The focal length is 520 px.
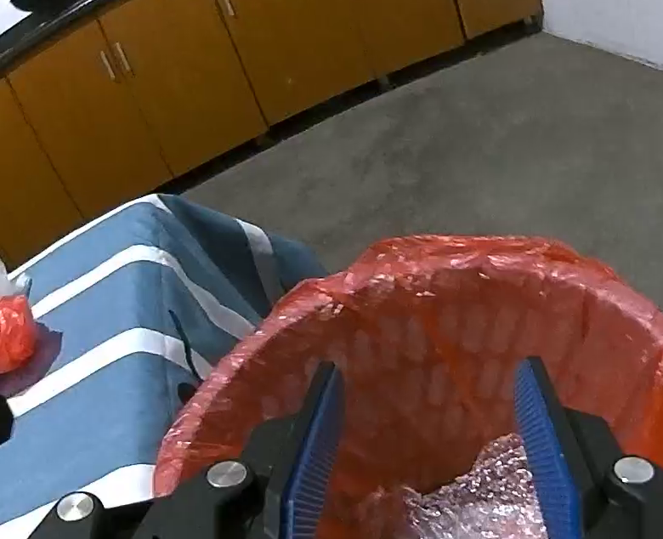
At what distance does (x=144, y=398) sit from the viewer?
0.328m

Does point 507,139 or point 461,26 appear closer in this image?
point 507,139

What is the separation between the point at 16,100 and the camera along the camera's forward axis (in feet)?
4.892

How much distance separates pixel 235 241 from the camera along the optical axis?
2.212 feet

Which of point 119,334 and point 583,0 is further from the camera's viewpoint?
point 583,0

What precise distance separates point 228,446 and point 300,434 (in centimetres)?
21.0

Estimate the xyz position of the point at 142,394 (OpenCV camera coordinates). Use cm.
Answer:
(-12.9, 8.3, 33.1)

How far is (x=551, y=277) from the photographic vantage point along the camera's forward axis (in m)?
0.270

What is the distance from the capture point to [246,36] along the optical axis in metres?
1.608

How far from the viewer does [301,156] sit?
171.2 cm

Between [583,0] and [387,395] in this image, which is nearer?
[387,395]

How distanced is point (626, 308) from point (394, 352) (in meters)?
0.153

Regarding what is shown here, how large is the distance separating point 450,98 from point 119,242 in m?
1.395

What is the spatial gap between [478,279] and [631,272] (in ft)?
2.361

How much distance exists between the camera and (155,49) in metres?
1.550

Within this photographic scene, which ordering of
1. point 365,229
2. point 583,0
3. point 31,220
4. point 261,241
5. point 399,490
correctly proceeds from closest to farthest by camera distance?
point 399,490 → point 261,241 → point 365,229 → point 583,0 → point 31,220

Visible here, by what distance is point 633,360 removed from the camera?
23.3 centimetres

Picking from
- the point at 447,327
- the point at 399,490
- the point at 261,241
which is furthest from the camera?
the point at 261,241

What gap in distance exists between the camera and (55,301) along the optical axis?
0.478 meters

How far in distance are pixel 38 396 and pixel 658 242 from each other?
1011mm

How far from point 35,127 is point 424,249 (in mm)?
1718

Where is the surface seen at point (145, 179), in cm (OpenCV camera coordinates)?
(-67.2, -30.6, 177.9)

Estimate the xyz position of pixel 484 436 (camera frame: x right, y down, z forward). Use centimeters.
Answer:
(10.8, 12.4, 36.0)
